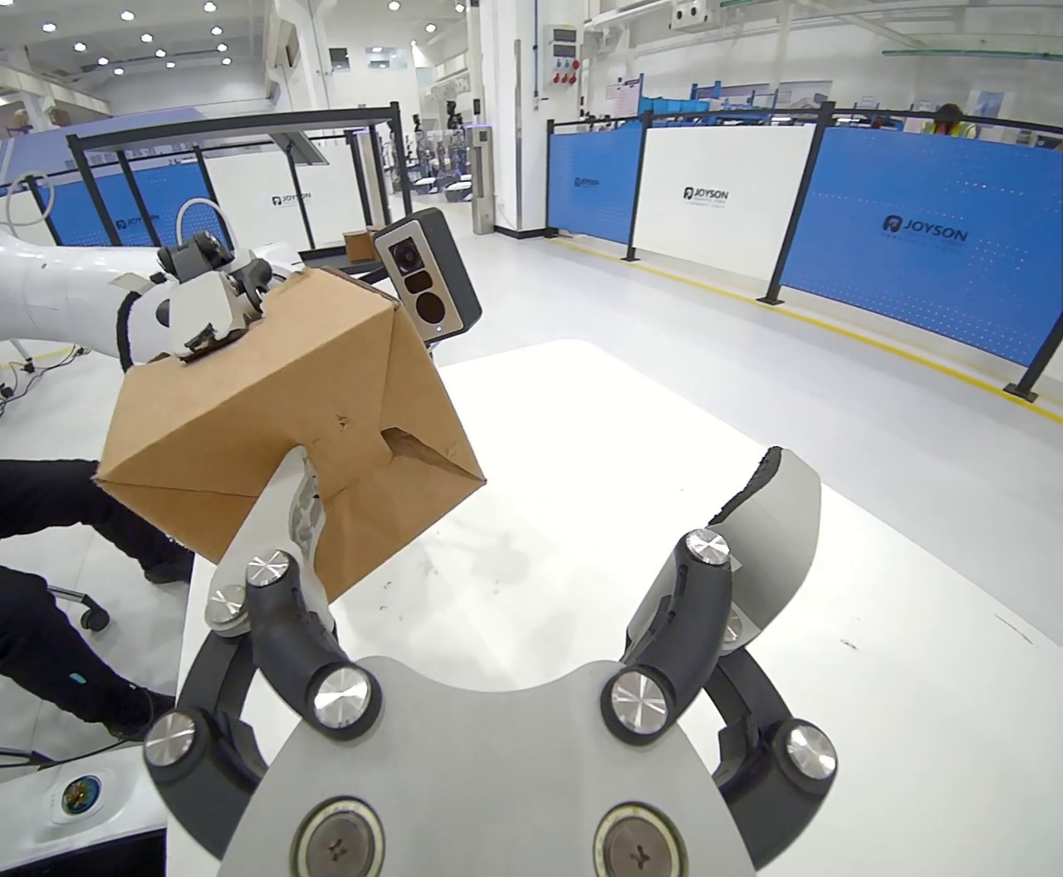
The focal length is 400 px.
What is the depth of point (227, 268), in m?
0.166
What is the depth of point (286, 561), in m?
0.083
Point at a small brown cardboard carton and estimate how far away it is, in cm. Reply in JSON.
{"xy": [334, 373], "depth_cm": 11.7}
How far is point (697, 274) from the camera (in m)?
2.867
